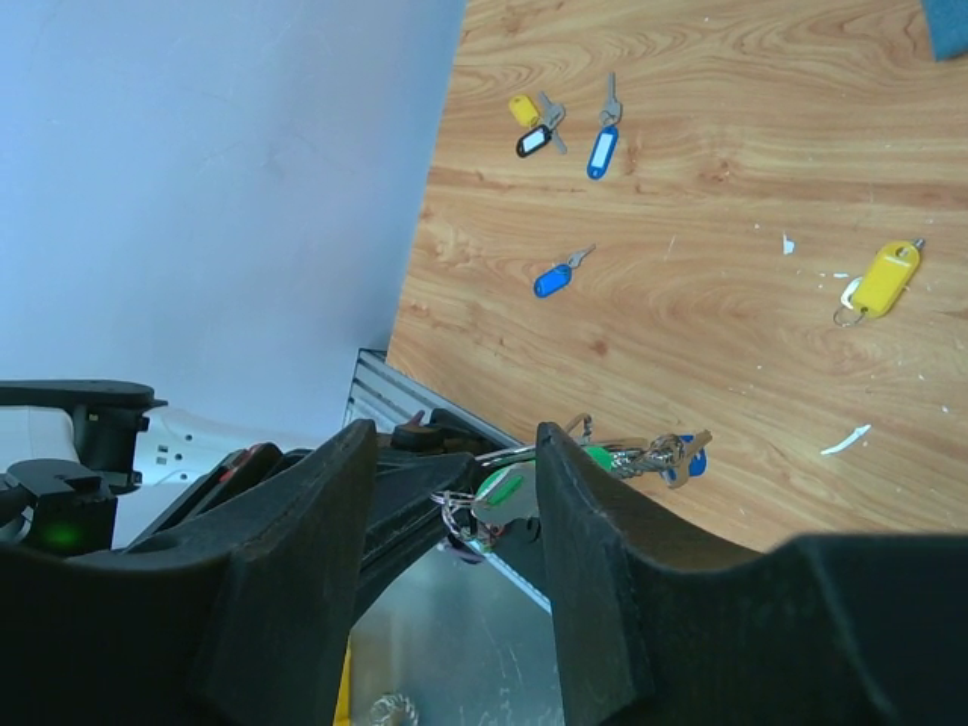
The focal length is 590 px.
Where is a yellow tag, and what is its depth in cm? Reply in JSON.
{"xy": [522, 106], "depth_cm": 62.0}
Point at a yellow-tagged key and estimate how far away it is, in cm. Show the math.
Position in the image: (896, 263)
Opposite edges: (867, 272), (899, 294)
Apparent size = sqrt((899 - 867)^2 + (294 - 272)^2) = 39 px
Actual size: about 2.2 cm
Depth = focal length * actual size / apparent size = 590 * 2.2 / 39 = 33.3 cm
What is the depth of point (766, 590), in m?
0.039
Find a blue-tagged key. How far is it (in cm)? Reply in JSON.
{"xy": [555, 279], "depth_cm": 56.7}
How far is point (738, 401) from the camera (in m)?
0.426
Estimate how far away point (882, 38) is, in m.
0.374
